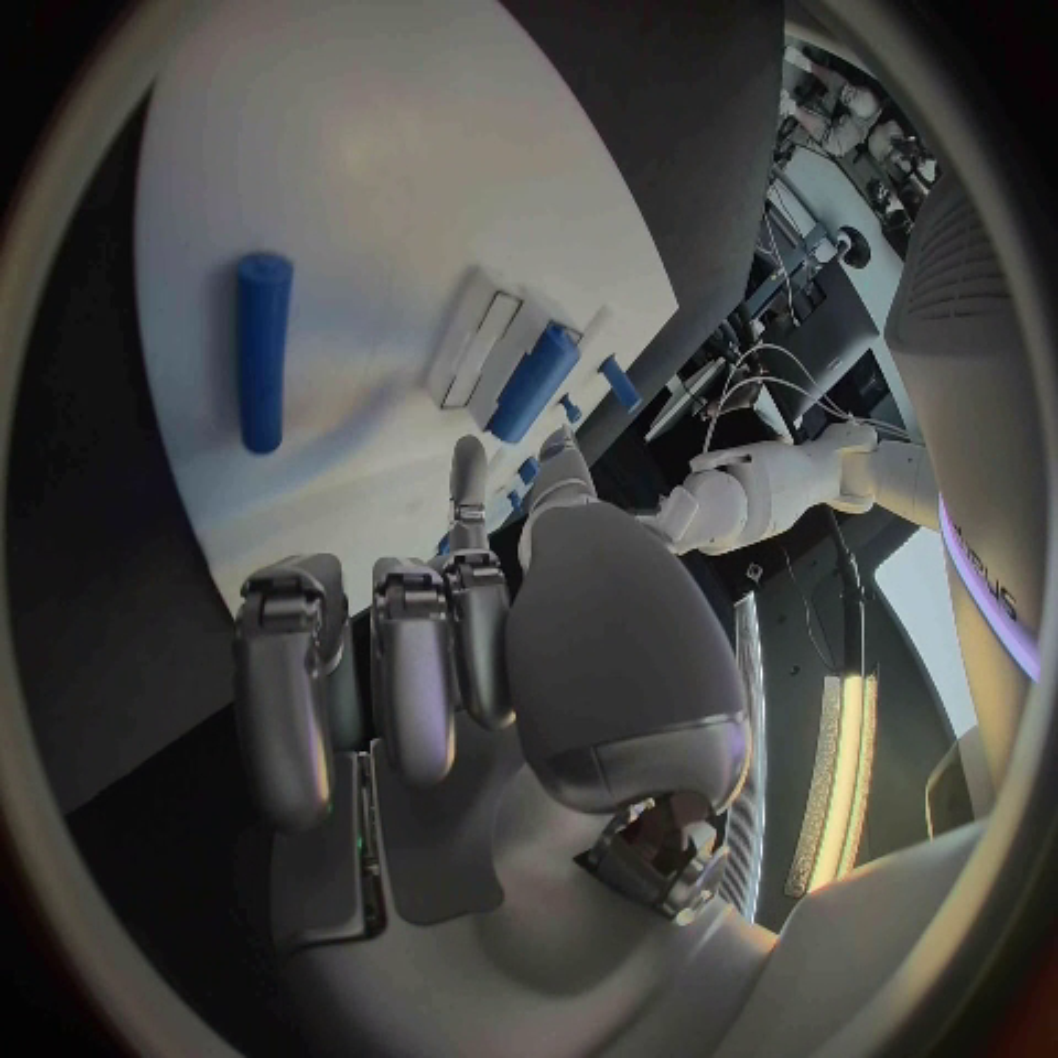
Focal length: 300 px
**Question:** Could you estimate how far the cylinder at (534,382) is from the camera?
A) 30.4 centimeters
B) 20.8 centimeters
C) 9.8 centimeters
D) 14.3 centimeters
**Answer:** D

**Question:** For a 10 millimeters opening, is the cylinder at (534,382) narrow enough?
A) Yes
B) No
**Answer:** B

